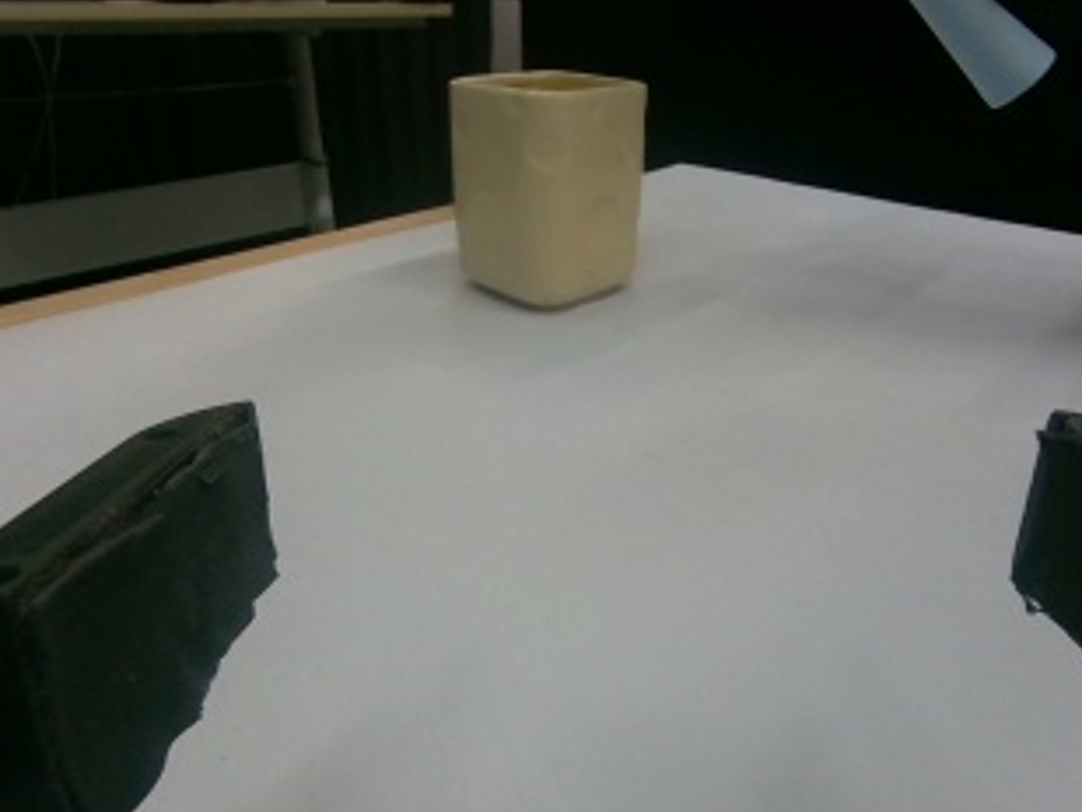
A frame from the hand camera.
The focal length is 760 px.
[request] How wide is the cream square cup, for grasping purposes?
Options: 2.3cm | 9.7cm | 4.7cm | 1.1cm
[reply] 9.7cm
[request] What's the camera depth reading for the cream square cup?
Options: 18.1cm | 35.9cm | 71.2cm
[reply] 35.9cm
